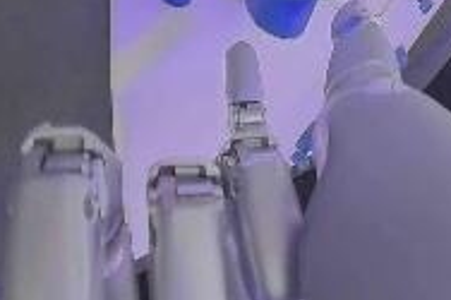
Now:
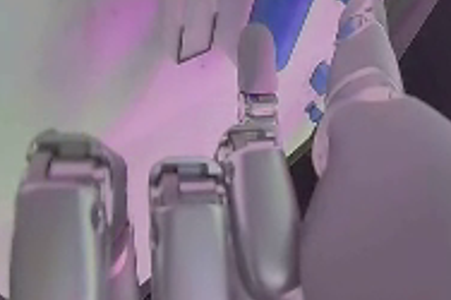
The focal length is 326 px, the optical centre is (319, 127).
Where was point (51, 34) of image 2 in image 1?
out of view
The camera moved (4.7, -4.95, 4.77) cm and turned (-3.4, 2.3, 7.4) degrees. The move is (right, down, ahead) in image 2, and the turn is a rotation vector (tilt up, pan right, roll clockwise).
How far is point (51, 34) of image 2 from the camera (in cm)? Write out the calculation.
Match in image 1: out of view, so can't triangulate
Depth ≈ 8.4 cm
